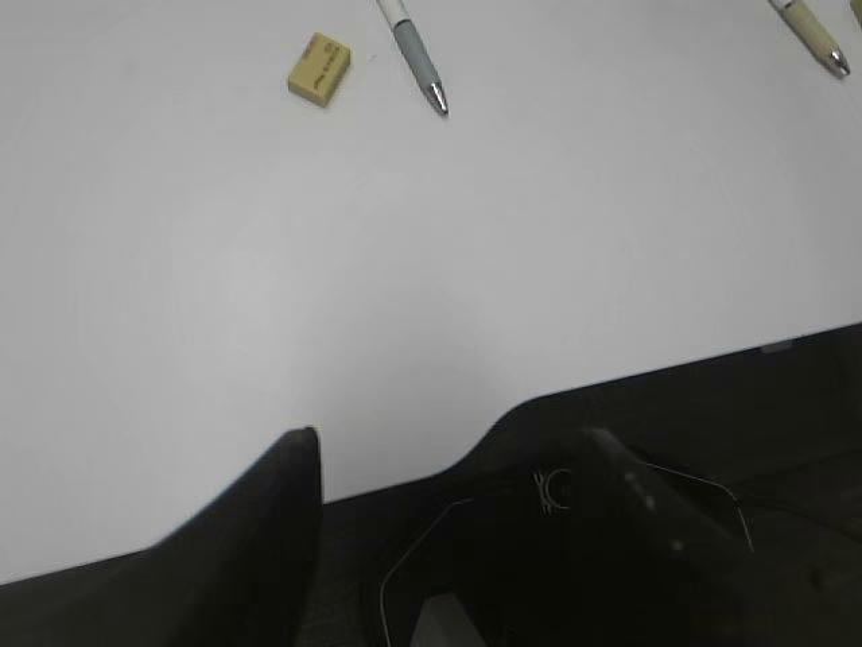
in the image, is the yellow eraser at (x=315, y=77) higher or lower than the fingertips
Higher.
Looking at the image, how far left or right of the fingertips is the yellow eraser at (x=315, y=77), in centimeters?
Left 6.3 cm.
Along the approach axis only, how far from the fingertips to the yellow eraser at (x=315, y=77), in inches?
Approx. 10.2 in.
